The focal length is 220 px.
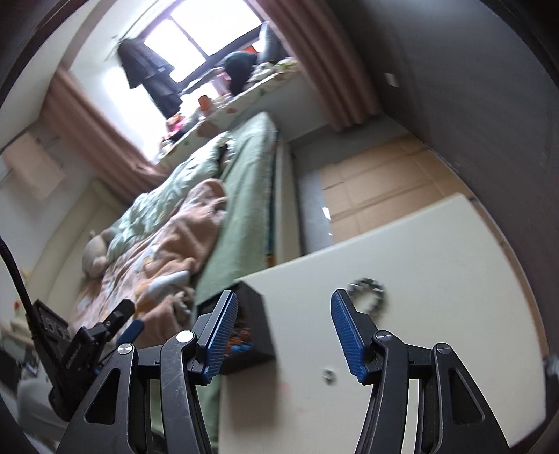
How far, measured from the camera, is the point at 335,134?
4.861ft

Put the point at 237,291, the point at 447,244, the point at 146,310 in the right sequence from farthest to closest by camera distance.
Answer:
the point at 146,310, the point at 237,291, the point at 447,244

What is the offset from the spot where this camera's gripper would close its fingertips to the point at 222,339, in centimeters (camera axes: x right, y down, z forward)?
(-2.9, 0.9, -4.1)

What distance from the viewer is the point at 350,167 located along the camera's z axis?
1159 millimetres

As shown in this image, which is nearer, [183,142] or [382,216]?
[382,216]

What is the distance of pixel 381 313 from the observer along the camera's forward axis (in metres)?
0.231

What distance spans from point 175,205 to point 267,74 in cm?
125.6

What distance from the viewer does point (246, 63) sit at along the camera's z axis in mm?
1395

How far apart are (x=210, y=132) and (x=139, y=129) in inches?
36.93

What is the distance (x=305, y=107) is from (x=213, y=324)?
66.41 inches

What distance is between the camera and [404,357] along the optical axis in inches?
2.38

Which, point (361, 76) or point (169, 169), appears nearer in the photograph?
point (361, 76)

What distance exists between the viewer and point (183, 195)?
0.801m

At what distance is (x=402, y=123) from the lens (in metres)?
1.098

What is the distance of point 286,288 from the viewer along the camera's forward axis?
334 mm

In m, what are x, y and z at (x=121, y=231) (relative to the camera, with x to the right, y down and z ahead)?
(-1.114, -0.066, 1.187)

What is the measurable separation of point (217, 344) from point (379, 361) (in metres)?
0.066

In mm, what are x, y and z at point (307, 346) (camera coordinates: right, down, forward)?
(32, 139, 256)

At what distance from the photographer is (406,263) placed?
24.9cm

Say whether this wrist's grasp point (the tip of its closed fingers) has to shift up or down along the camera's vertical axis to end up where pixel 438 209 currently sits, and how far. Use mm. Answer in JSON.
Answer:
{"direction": "up", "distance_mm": 82}

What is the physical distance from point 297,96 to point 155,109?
1.781m

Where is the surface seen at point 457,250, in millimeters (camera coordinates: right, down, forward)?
(224, 13, 209)

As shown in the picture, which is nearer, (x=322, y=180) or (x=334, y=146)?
(x=322, y=180)

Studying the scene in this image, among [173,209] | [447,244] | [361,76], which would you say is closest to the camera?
[447,244]

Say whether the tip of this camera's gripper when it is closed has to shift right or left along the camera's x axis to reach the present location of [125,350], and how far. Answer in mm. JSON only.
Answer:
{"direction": "left", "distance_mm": 65}

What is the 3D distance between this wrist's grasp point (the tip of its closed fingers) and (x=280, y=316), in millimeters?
194

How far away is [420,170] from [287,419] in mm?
1095
